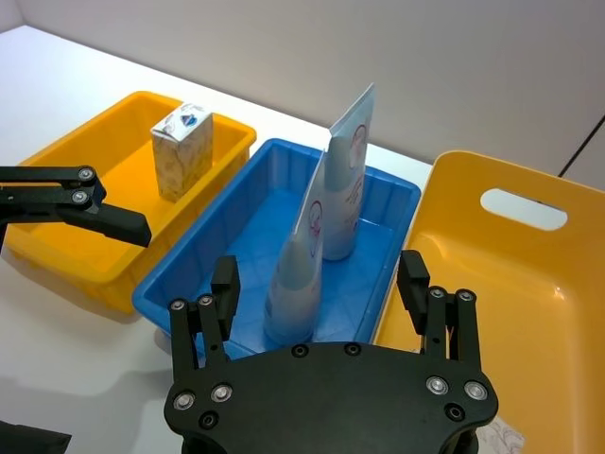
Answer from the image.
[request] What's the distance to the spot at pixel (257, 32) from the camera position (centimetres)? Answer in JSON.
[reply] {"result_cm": 51.6}
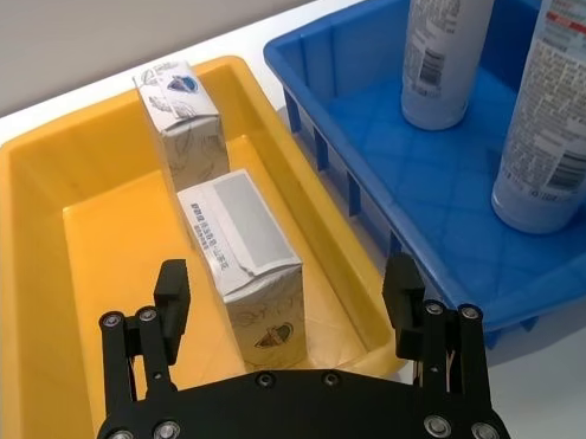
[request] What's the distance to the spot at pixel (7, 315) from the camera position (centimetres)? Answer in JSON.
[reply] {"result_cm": 22.4}
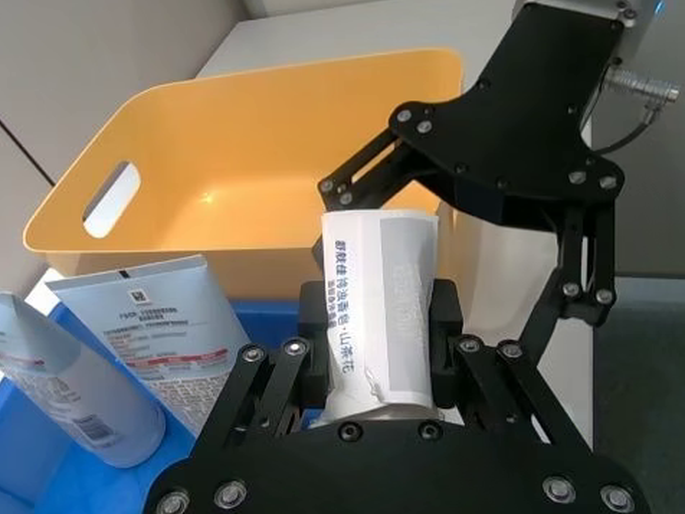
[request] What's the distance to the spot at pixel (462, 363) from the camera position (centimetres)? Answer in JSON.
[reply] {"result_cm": 14.7}
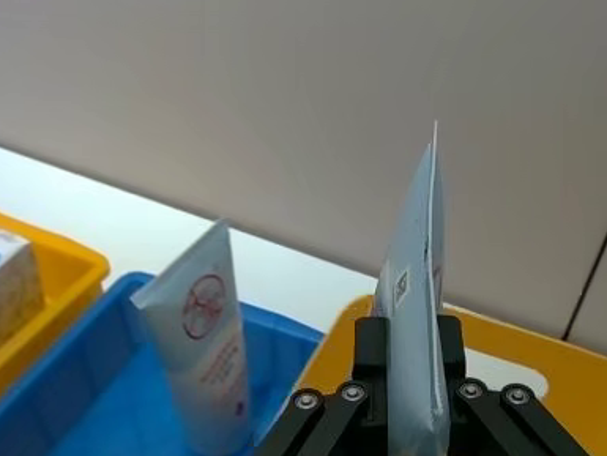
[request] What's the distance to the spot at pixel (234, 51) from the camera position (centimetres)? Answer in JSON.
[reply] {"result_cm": 51.3}
